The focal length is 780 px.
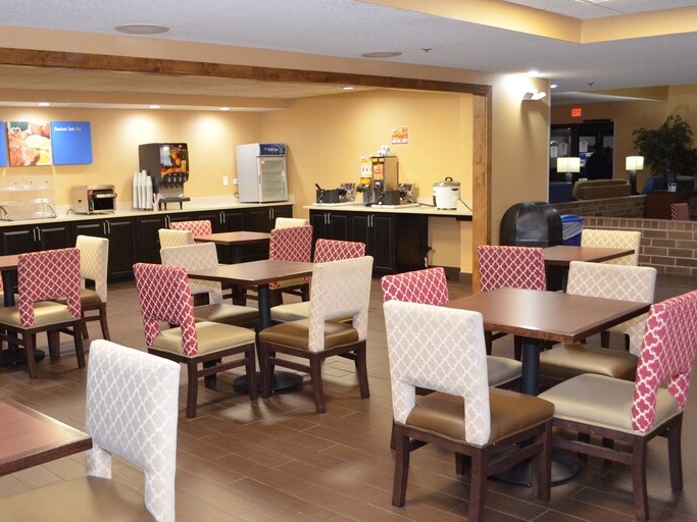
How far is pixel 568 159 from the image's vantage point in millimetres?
15868

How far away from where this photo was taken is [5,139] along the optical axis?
10077mm

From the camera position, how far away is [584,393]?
3.65 m

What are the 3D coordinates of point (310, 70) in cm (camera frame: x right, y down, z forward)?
(-34, -170, 704)

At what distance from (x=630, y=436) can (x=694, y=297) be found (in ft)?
2.29

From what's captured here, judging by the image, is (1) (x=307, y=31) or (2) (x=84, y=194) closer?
(1) (x=307, y=31)

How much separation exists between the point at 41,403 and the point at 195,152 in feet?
23.8

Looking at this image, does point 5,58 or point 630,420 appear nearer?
point 630,420

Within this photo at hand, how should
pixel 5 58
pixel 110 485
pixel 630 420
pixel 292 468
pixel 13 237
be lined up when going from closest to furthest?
pixel 110 485
pixel 630 420
pixel 292 468
pixel 5 58
pixel 13 237

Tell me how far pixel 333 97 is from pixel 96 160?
3597 mm

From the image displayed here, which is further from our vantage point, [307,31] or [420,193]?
[420,193]

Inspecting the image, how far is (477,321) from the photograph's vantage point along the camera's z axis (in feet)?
10.4

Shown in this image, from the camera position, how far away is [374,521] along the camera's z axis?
345 centimetres

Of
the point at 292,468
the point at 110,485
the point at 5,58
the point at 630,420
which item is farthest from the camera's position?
the point at 5,58

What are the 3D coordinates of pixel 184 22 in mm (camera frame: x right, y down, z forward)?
(-1095, -1584, 5223)

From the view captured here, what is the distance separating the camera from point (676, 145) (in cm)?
1439

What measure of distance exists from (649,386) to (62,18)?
13.2ft

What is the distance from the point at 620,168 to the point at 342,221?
918 centimetres

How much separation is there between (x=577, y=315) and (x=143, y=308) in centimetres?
277

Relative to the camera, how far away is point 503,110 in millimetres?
9135

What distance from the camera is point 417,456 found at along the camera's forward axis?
4210 mm

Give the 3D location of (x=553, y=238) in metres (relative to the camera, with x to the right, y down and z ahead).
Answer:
(2.21, -0.24, 8.55)

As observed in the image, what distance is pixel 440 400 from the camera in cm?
357
